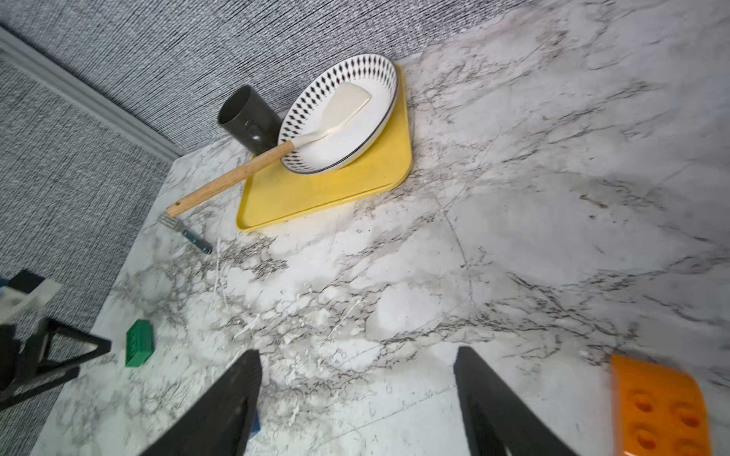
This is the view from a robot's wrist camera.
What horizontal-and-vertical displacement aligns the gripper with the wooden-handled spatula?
0.4in to the left; 2.8in up
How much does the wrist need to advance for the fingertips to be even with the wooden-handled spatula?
15.2in
